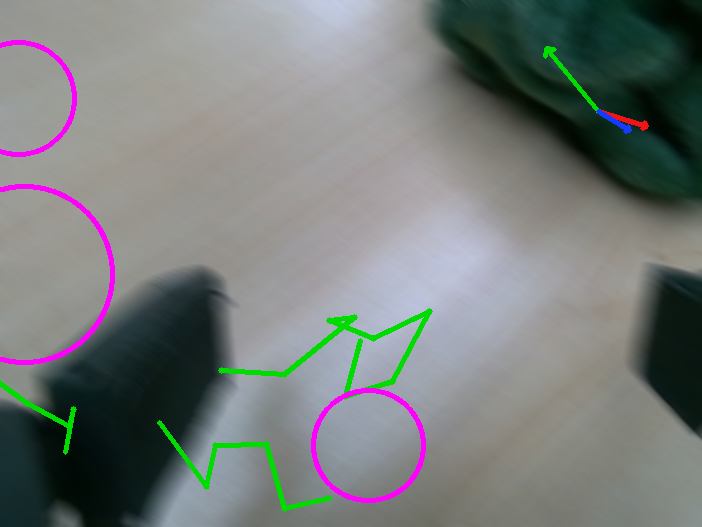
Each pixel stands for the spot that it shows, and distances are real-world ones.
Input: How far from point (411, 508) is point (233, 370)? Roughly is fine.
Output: 6 centimetres
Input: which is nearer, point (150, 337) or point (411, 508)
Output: Point (150, 337)
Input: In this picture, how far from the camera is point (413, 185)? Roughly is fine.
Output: 15 centimetres
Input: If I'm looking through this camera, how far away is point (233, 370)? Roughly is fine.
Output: 13 centimetres
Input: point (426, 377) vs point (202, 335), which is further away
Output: Point (426, 377)
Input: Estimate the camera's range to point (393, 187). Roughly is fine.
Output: 15 centimetres
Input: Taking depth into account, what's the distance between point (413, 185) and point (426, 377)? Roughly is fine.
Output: 6 centimetres
